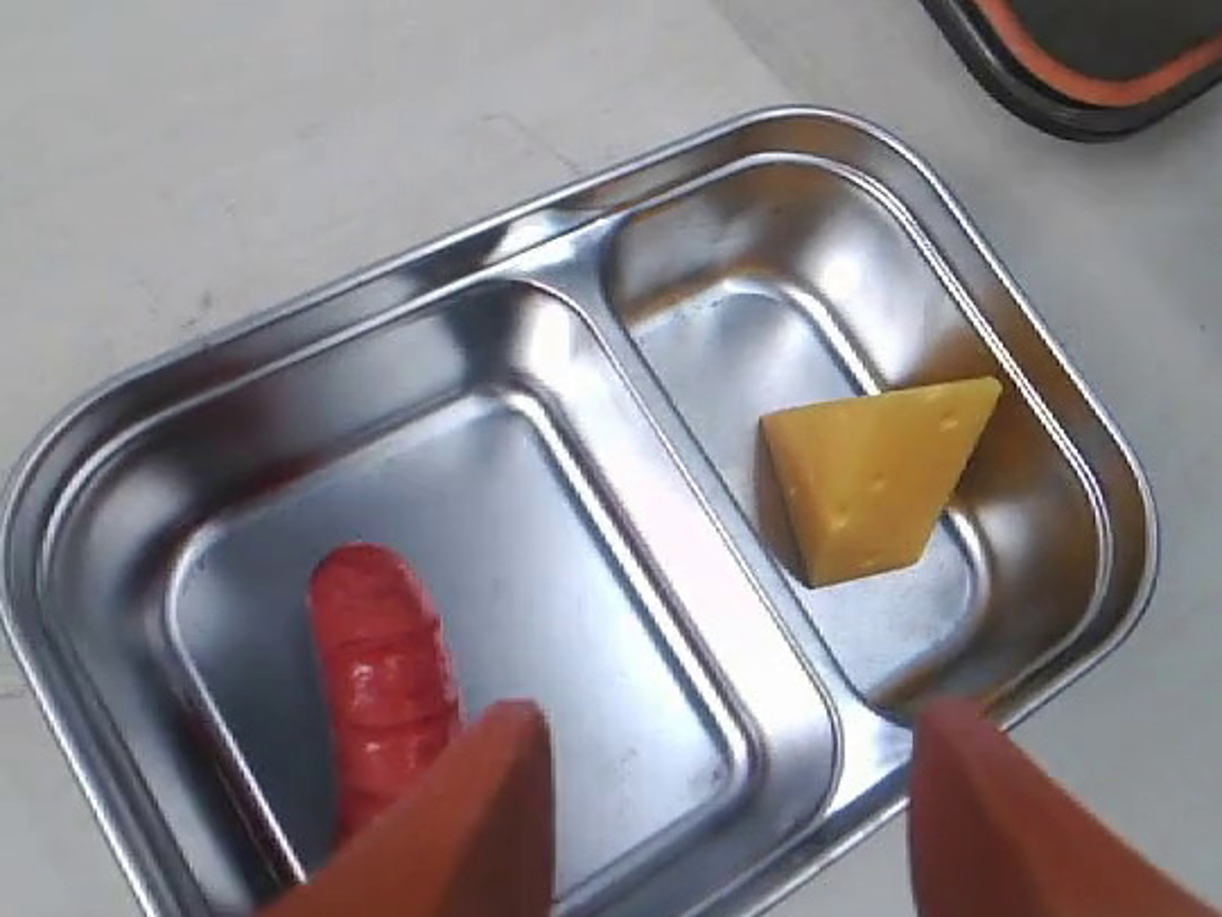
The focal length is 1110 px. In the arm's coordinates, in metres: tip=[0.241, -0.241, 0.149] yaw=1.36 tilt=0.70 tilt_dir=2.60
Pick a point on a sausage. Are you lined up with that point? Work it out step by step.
Sausage: at (389, 678)
Going straight down, the gripper lands at: (550, 810)
Error right in the picture ≈ -0.039 m
Error up in the picture ≈ 0.028 m
Picture right, in the arm's axes = (cos(yaw), sin(yaw)) = (cos(1.36), sin(1.36)) = (0.209, 0.978)
Picture up, in the arm's axes = (-sin(yaw), cos(yaw)) = (-0.978, 0.209)
Move = error right · picture right + error up · picture up = -0.039 · (0.209, 0.978) + 0.028 · (-0.978, 0.209) = (-0.036, -0.032) m
Target = tip + move = (0.241, -0.241) + (-0.036, -0.032) = (0.205, -0.273) m
Length of the move = √((-0.036)² + (-0.032)²) = 0.048 m
Lined up (within 0.02 m)? 0.048 ≥ 0.02, so no
